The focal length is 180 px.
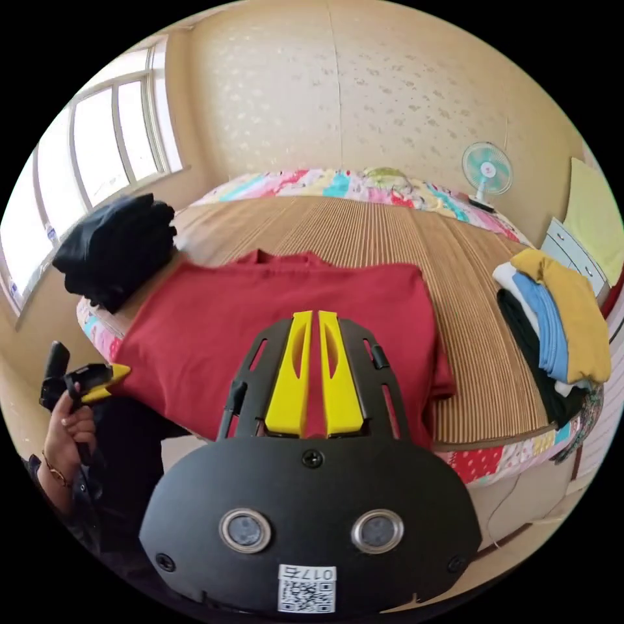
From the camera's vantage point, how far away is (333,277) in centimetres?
33.7

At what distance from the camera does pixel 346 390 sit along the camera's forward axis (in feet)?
0.234

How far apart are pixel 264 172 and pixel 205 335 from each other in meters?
1.765

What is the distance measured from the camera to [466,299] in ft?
1.066

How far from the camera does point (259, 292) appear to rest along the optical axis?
1.093 feet

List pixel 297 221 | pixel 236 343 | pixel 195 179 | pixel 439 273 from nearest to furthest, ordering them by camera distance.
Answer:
pixel 236 343, pixel 439 273, pixel 297 221, pixel 195 179

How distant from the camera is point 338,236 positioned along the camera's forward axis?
0.491 meters

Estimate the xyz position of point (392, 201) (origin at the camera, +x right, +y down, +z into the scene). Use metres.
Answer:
(0.382, -0.567, 0.731)

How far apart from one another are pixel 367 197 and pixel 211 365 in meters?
0.945

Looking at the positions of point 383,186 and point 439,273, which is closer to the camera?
point 439,273

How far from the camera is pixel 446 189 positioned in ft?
3.326

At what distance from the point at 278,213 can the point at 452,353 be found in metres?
0.702

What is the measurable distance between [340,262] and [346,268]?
74 millimetres

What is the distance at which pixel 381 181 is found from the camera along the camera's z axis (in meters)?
0.921

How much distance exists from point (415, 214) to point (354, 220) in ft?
0.970

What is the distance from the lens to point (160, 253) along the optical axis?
470 mm

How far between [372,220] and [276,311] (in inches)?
19.67

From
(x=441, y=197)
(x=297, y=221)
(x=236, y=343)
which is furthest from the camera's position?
(x=441, y=197)

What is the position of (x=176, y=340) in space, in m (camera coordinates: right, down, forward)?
(-0.237, 0.039, 0.264)

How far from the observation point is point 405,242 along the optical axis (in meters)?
0.469

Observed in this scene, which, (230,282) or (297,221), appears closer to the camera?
(230,282)

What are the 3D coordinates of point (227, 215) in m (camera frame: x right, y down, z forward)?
(-0.382, -0.455, 0.683)
